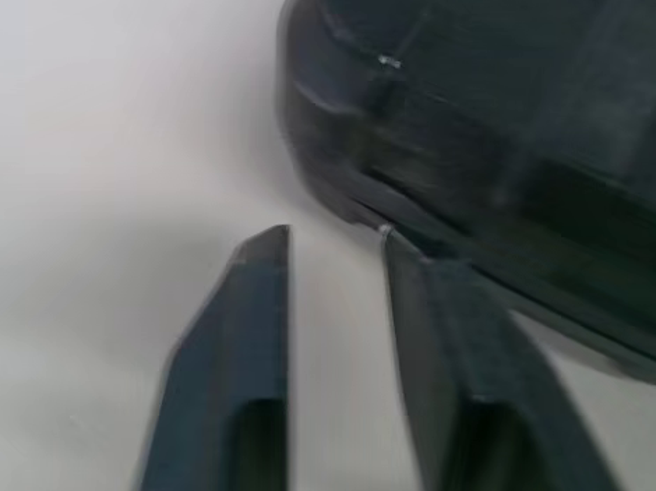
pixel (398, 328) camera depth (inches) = 3.3
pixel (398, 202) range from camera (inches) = 4.1
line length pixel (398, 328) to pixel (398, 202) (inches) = 1.1
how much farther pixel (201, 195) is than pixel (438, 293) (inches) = 2.4
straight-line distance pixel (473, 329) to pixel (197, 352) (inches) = 1.3
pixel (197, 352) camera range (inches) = 2.6
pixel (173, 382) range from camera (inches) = 2.5
